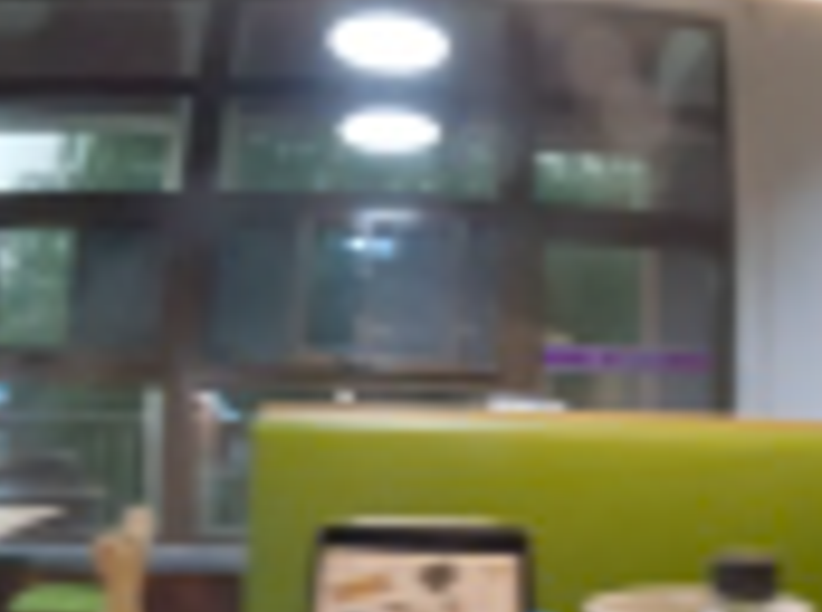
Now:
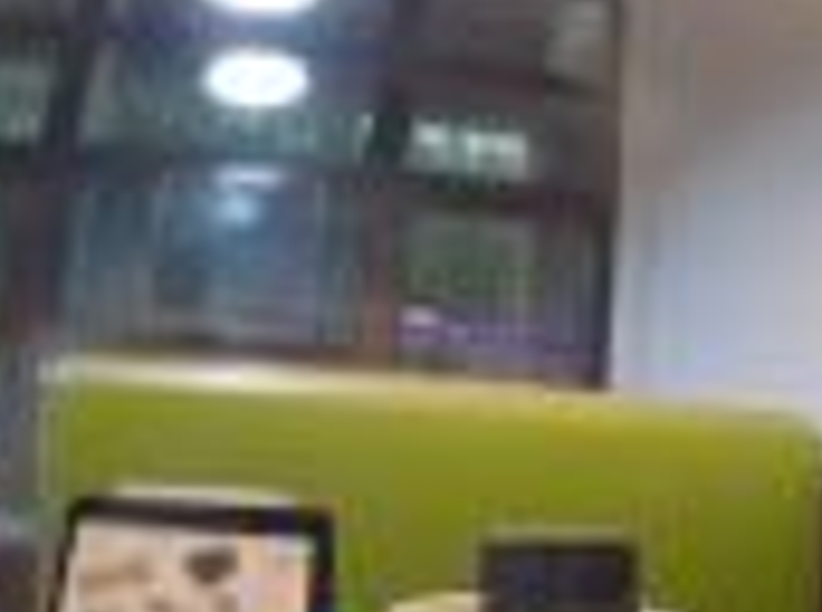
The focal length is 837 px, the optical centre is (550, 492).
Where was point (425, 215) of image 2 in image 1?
[554, 245]
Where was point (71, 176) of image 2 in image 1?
[214, 225]
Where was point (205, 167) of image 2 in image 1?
[343, 210]
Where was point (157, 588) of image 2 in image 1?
[395, 595]
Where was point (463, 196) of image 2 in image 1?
[588, 225]
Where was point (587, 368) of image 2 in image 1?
[716, 381]
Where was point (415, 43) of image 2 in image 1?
[530, 82]
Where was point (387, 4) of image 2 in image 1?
[501, 48]
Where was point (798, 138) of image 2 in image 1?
out of view
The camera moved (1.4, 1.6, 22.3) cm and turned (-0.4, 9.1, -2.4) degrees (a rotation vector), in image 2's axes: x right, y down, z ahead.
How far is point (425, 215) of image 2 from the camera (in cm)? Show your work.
In image 1: (554, 245)
Lens distortion: too large to triangulate
Depth by eye ≈ 306.1 cm
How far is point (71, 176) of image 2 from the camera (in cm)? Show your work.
In image 1: (214, 225)
Lens distortion: too large to triangulate
Depth by eye ≈ 257.6 cm
